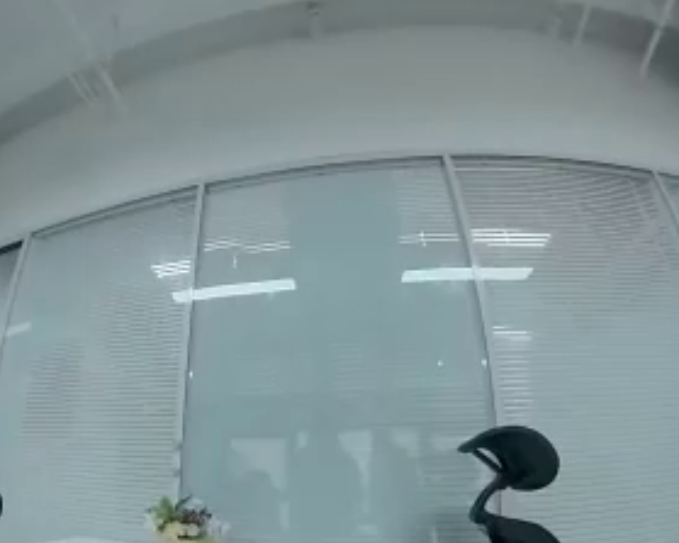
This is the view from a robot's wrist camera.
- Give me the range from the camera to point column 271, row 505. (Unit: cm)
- It's roughly 98.7cm from the lens.
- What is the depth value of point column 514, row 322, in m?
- I'd estimate 1.281m.
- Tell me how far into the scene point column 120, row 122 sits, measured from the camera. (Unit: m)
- Roughly 2.102m from the viewpoint.
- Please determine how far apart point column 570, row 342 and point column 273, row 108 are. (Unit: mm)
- I get 1708mm.
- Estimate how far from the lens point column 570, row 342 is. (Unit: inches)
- Somewhere near 48.8in.
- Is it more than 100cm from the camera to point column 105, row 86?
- Yes
